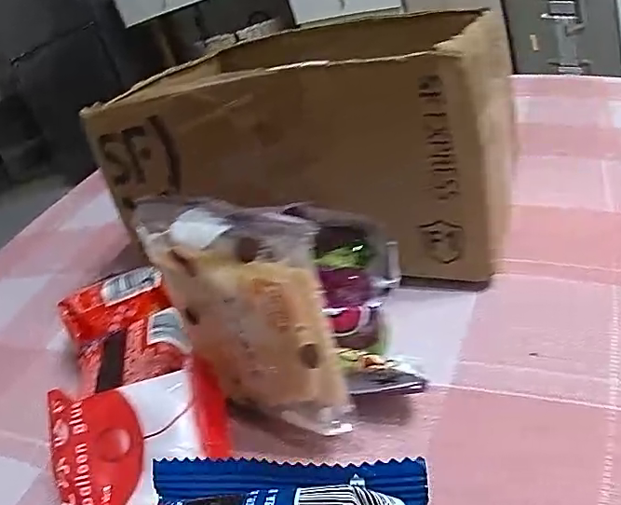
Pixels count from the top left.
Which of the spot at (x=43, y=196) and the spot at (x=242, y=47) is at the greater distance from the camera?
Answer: spot at (x=43, y=196)
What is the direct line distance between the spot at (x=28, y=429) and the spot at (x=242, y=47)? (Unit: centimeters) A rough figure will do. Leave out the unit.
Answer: 32
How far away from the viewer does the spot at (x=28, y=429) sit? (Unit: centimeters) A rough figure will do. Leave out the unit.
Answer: 26
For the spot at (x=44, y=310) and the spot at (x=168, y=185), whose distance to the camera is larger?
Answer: spot at (x=44, y=310)
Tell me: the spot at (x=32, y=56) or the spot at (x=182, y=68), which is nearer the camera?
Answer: spot at (x=182, y=68)
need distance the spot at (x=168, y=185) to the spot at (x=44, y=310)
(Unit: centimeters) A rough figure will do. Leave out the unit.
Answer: 15
